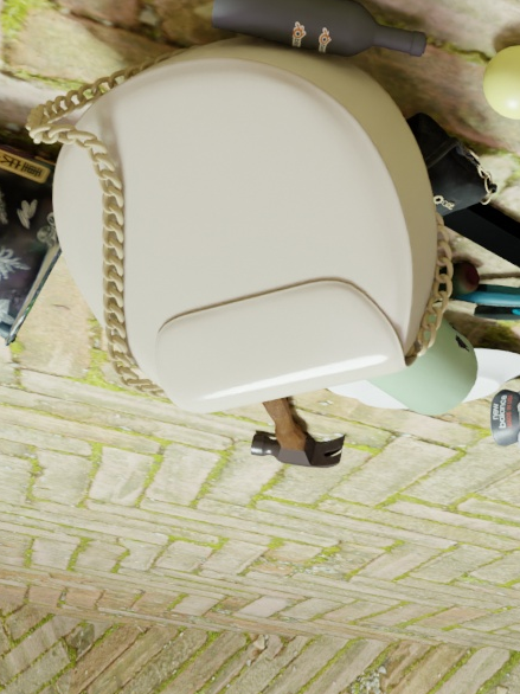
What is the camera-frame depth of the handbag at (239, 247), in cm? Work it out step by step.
Edges: (69, 274), (427, 174)
Physical span across the line of sight ≈ 21.3 cm
Span in pixels = √((427 − 69)² + (274 − 174)²) = 372 px
Focal length ≈ 1090 px
Depth = focal length × physical span ÷ span in pixels = 1090 × 21.3 ÷ 372 = 62.4 cm
